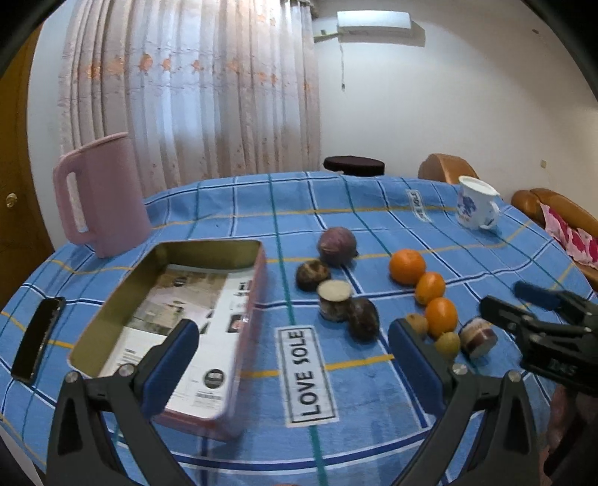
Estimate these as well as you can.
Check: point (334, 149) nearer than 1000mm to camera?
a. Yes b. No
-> b
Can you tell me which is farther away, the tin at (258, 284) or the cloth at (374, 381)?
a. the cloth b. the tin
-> b
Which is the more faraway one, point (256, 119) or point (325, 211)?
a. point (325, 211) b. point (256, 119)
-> b
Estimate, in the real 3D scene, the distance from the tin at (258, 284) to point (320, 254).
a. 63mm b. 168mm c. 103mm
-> c
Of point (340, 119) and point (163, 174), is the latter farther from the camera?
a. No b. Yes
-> a
